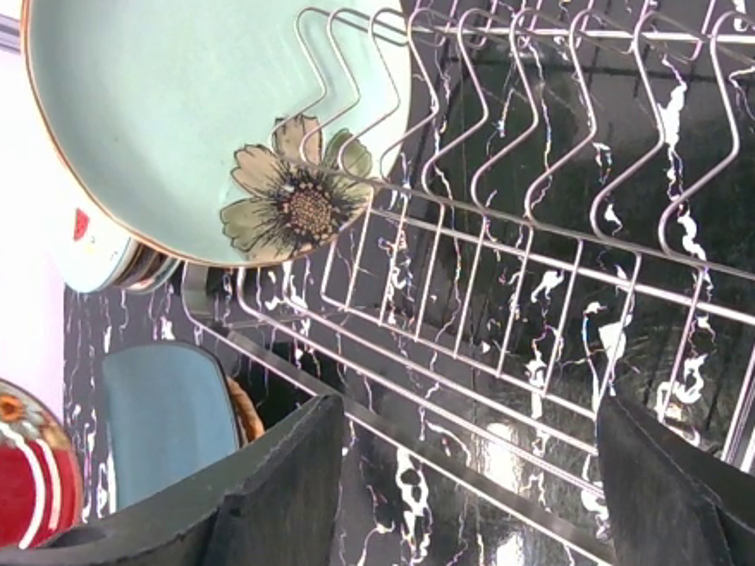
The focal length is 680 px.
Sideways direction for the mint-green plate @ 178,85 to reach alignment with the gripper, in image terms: right.
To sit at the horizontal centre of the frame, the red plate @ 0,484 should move right.
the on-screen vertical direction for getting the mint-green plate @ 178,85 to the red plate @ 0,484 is down
